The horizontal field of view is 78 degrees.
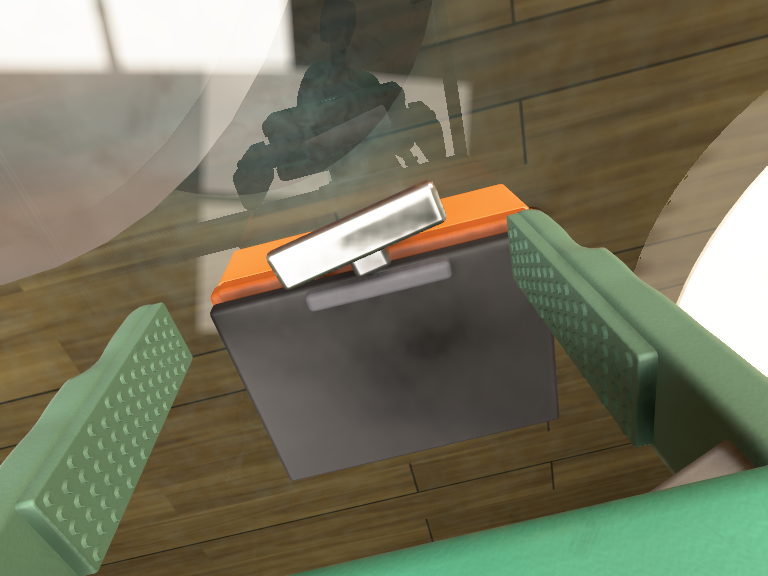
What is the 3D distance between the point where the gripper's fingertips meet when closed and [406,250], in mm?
38

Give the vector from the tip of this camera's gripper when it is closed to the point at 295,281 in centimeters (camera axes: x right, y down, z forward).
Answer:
(-1.3, -0.3, -0.8)

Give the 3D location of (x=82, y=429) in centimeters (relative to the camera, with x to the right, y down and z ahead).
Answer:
(-6.2, 2.9, 9.7)

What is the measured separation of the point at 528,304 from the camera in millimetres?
173

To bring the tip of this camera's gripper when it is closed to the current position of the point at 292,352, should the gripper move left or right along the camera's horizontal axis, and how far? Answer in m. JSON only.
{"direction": "left", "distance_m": 0.021}

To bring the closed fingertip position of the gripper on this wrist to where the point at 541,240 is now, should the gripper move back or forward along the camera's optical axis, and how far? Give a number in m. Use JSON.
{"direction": "back", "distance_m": 0.026}

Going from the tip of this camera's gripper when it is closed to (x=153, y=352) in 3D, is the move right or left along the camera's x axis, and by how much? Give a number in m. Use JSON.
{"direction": "left", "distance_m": 0.050}

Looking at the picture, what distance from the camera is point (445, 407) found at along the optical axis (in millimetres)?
193

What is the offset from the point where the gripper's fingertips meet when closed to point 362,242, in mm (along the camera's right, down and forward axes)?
(7, -13, -12)

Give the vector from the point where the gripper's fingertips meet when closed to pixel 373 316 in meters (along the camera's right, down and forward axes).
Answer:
(0.009, 0.010, 0.024)

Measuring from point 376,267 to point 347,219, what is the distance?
0.76 inches

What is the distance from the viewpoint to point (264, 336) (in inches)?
6.70

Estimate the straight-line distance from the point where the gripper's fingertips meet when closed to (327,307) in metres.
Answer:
0.02

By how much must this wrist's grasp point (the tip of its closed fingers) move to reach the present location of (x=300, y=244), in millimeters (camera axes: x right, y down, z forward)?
(-11, -13, -13)

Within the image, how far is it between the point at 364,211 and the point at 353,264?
0.02m

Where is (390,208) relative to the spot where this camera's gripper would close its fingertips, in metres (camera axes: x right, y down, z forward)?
(0.015, -0.022, -0.016)

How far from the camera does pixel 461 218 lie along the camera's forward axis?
184mm

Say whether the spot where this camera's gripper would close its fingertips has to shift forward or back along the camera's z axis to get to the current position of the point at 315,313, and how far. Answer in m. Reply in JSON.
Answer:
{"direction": "forward", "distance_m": 0.022}

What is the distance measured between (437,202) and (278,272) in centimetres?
4.9

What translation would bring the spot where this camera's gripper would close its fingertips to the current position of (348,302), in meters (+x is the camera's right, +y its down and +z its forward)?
(0.001, 0.004, 0.014)
